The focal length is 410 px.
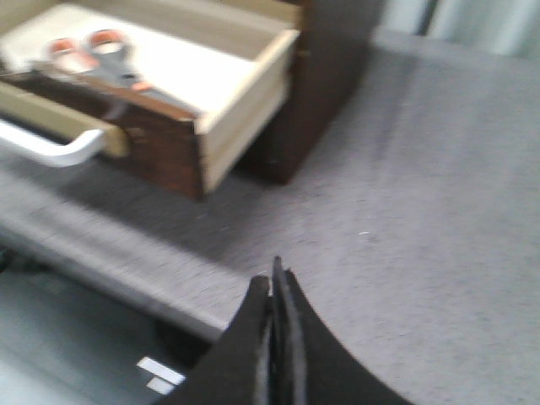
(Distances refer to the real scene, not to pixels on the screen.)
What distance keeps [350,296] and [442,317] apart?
0.261ft

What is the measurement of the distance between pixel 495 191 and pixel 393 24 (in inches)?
16.97

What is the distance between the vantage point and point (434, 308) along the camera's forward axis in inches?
14.55

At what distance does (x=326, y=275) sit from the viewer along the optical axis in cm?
38.9

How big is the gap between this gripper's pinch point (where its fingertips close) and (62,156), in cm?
22.1

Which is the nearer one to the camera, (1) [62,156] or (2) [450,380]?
(1) [62,156]

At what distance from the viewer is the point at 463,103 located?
0.60 m

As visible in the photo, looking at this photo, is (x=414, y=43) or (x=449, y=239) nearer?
(x=449, y=239)

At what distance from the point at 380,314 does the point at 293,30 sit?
25.4 cm

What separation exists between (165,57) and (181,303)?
24.0 centimetres

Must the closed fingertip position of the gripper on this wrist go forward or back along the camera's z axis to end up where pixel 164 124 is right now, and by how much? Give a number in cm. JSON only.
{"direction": "forward", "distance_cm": 14.1}

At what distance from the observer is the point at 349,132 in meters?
0.54

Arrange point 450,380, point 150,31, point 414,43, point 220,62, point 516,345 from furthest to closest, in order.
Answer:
point 414,43, point 150,31, point 220,62, point 516,345, point 450,380

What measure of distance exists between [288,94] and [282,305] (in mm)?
314

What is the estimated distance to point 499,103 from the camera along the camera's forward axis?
606mm

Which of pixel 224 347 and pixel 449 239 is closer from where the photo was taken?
pixel 224 347

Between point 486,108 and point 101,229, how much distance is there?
0.53 meters

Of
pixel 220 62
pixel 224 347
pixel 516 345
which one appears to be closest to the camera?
pixel 224 347

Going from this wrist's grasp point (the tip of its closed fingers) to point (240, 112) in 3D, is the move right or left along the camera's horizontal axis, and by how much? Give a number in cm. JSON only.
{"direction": "left", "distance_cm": 2.2}

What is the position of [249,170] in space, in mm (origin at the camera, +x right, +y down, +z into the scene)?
(-21, -25, 478)

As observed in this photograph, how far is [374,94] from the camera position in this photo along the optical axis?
24.05 inches

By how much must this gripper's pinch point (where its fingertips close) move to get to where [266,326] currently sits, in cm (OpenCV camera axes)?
(-0.3, -0.4, -3.0)

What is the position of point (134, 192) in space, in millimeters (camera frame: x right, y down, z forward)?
(-145, 0, 455)

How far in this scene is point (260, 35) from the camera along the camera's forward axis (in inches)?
15.94

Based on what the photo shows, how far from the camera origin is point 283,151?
433 millimetres

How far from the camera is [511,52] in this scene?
0.70 metres

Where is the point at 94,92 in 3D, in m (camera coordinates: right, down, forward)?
(-0.111, -0.065, 0.270)
